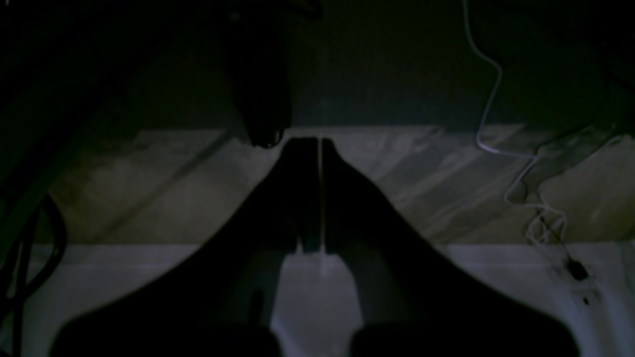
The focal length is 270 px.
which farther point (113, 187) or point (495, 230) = point (495, 230)
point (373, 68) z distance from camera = 0.598 meters
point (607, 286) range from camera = 1.010 meters
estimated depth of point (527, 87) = 0.638 meters
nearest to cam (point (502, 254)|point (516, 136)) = point (516, 136)
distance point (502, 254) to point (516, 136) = 0.593 meters
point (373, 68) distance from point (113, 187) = 0.844 meters
